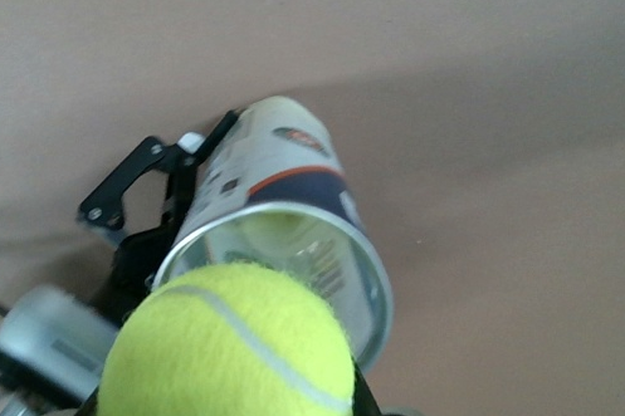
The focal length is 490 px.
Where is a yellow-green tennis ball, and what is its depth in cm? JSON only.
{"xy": [228, 383], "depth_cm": 10.6}
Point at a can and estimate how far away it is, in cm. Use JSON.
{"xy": [274, 208], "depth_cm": 15.6}
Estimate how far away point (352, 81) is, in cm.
32.6
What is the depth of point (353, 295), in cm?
16.9
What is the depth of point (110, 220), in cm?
24.9
